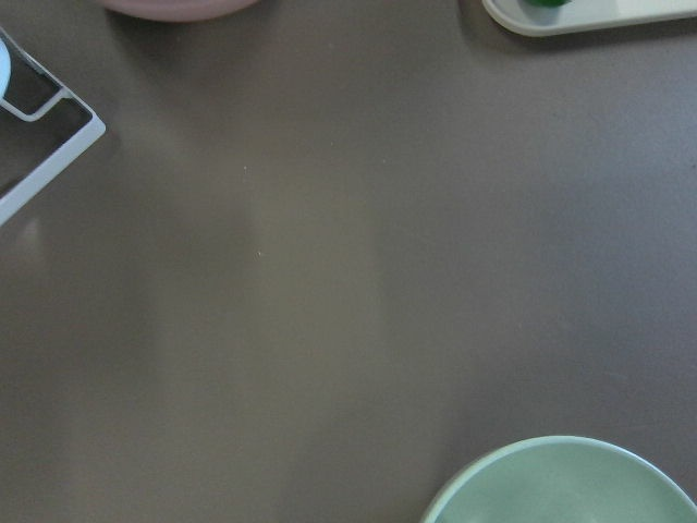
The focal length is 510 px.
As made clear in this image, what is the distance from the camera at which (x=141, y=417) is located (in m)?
0.253

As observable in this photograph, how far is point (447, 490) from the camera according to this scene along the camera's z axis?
20.4 cm

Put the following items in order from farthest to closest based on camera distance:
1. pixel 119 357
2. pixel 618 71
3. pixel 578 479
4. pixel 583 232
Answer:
1. pixel 618 71
2. pixel 583 232
3. pixel 119 357
4. pixel 578 479

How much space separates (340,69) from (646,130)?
19.0 cm

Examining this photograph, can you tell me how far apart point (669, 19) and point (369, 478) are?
340 millimetres

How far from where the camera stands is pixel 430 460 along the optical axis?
0.257 metres

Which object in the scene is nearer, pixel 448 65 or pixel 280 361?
pixel 280 361

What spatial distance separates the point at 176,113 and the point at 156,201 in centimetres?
5.4

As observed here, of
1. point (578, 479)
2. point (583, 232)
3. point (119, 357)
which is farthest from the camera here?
point (583, 232)

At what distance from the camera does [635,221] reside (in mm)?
294

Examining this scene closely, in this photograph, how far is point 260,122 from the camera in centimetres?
29.4

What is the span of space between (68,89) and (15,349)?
143 mm

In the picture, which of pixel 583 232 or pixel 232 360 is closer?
pixel 232 360

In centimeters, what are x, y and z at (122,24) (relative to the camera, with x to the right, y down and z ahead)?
(-13.6, -14.4, 30.4)

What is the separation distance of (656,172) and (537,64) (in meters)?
0.097

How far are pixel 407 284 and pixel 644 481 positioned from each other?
139 mm

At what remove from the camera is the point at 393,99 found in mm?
303

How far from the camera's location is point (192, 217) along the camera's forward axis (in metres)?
0.278

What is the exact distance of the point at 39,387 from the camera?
253mm

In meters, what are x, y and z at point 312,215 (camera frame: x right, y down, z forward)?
(-0.021, -0.028, 0.283)

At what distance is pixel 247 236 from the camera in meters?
0.278

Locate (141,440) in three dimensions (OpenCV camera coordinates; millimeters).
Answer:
(-103, 87, 250)

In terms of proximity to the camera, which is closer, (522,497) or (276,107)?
(522,497)
